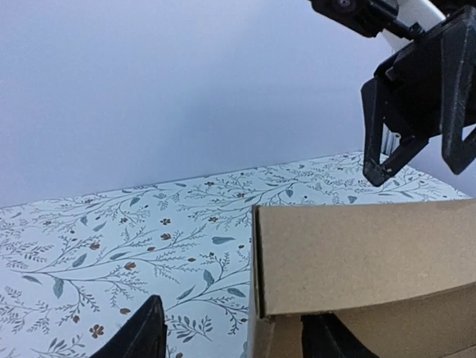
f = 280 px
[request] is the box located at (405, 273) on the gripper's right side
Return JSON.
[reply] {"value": true}
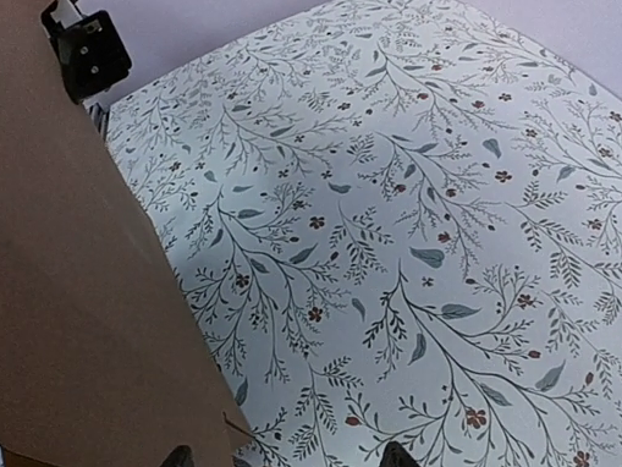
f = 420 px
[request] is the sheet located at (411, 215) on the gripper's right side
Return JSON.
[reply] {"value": true}
